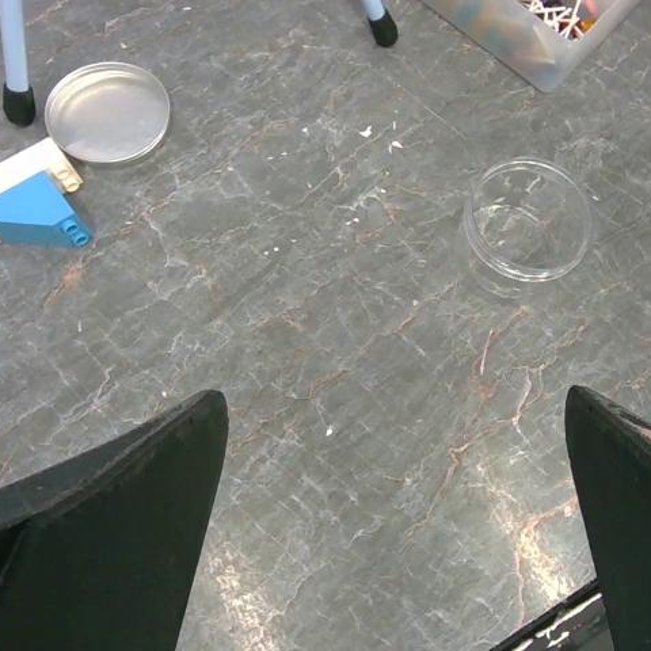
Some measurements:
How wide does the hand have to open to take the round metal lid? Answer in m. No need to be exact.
0.08 m
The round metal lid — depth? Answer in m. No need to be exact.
0.42 m
